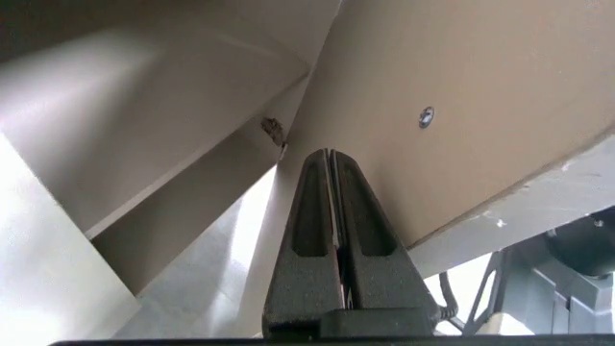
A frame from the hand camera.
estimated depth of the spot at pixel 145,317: 59.0 centimeters
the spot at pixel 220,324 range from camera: 63.0 centimeters
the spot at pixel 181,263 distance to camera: 65.9 centimeters
